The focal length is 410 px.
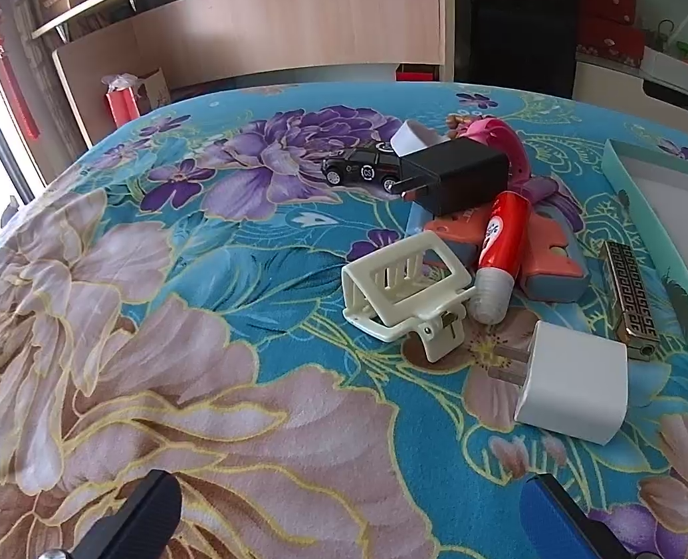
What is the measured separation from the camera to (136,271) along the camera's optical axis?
241mm

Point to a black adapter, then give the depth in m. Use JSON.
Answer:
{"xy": [457, 174], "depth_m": 0.209}

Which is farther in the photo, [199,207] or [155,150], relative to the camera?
[155,150]

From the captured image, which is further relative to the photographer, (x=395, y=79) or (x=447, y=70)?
(x=395, y=79)

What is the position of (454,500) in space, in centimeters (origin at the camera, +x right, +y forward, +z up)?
(4.0, 12.6, -7.7)

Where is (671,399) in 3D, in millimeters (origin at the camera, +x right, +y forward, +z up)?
(156, 142, -49)

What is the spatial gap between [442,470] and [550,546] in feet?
0.200

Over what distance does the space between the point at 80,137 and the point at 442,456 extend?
1.606 m

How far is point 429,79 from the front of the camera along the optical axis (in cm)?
136.3

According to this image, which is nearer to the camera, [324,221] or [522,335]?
[522,335]

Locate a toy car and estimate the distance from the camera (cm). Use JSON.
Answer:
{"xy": [364, 163], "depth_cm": 27.7}

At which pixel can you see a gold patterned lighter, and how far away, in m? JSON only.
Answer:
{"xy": [632, 300], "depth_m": 0.173}

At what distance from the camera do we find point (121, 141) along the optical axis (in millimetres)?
447

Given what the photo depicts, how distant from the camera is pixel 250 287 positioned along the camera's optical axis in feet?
0.705

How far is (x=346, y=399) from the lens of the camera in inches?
6.33

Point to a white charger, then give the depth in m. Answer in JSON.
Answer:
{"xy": [572, 382], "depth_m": 0.132}

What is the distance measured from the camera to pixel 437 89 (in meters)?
0.429

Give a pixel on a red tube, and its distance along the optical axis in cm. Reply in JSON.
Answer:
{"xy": [501, 248], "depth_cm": 19.0}

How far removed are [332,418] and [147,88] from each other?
4.728 feet

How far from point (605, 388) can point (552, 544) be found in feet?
0.243

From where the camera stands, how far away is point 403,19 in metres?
1.225

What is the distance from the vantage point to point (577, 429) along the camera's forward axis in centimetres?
13.2
